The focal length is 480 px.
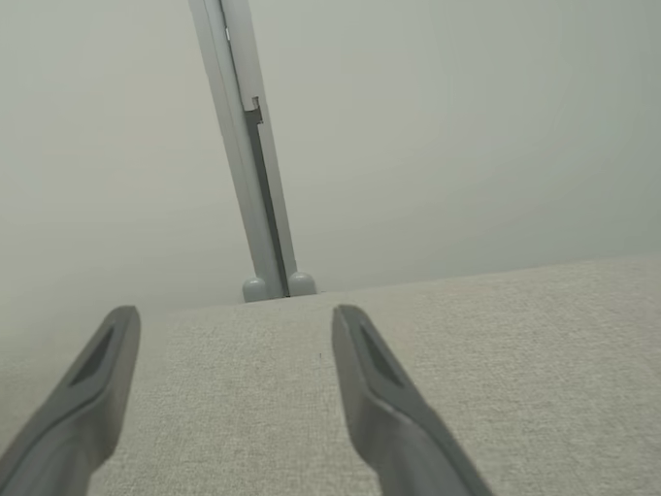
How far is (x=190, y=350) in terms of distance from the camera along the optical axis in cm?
34.1

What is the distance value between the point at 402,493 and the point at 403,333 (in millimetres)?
262

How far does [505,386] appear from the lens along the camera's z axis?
10.63 inches

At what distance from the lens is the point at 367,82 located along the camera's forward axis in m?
0.63

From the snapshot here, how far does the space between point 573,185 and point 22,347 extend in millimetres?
679

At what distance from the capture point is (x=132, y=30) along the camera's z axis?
0.60 m

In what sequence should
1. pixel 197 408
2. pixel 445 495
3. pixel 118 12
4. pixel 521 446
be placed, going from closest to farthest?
1. pixel 445 495
2. pixel 521 446
3. pixel 197 408
4. pixel 118 12

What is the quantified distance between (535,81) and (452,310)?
405 millimetres

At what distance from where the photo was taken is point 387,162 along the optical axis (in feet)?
2.21

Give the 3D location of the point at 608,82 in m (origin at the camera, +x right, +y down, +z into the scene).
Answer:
(0.319, -0.192, 0.642)

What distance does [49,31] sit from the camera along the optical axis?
1.928 feet

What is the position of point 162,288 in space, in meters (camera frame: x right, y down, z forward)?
(-0.270, 0.065, 0.737)

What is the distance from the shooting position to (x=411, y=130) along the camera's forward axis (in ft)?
2.16

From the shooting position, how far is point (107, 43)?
59.9 cm

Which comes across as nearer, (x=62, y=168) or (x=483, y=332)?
(x=483, y=332)

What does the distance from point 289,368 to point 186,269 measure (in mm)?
467

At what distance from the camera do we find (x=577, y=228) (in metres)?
0.71

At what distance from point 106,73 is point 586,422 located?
642 mm

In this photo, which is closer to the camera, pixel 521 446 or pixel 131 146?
pixel 521 446

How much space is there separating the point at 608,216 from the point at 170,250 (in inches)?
23.73

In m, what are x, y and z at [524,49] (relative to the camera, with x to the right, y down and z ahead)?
(0.221, -0.232, 0.625)

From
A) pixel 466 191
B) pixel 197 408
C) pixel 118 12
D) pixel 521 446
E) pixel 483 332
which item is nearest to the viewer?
pixel 521 446

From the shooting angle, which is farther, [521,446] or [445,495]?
[521,446]
